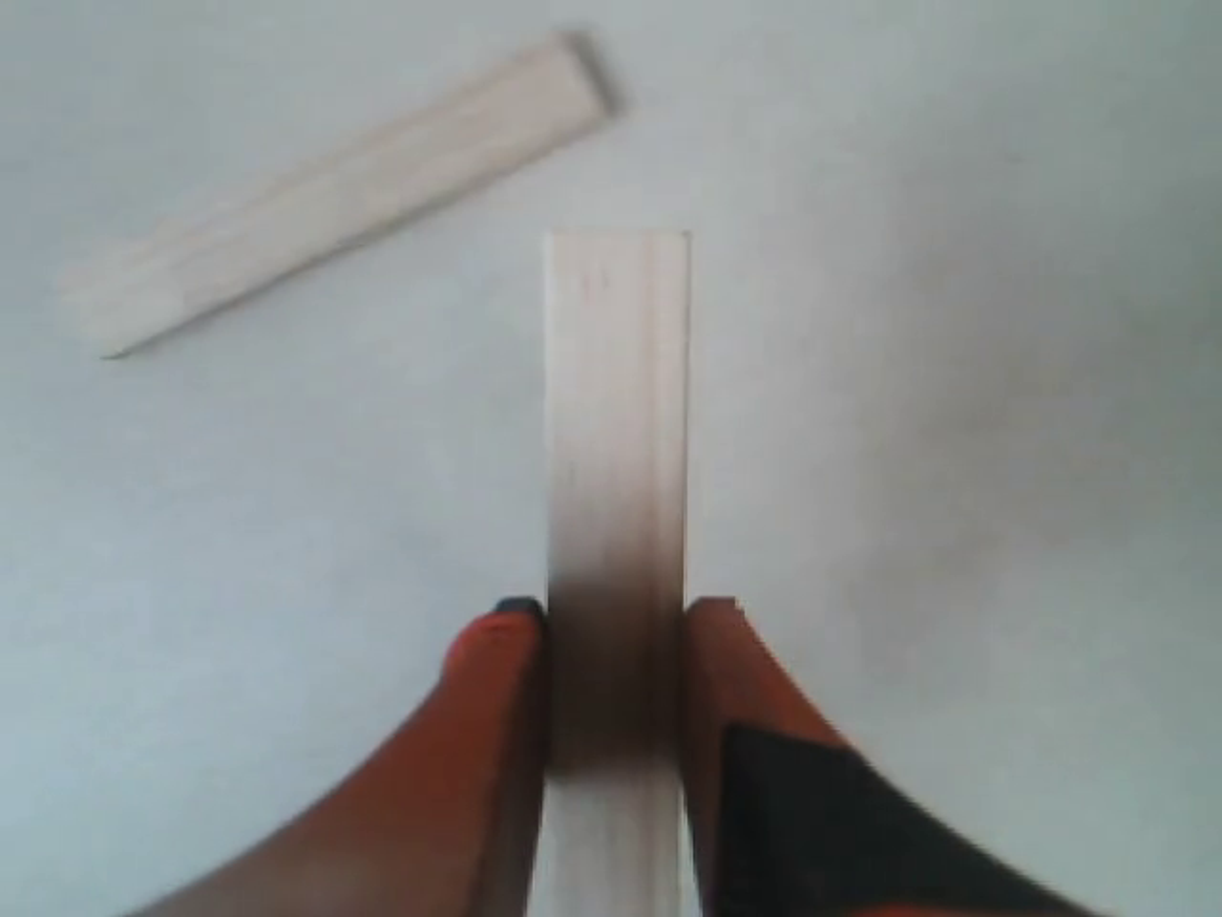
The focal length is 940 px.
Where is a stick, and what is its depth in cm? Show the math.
Position in the image: (134, 295)
Opposite edges: (75, 323), (590, 76)
Span in the image = sqrt((590 - 75)**2 + (323 - 76)**2) = 571 px
Actual span ~ 10.9 cm
Depth = focal length * actual span / span in the image = 940 * 10.9 / 571 = 17.9 cm
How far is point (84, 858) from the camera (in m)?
0.187
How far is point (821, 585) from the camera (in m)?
0.186
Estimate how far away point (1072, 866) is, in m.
0.187
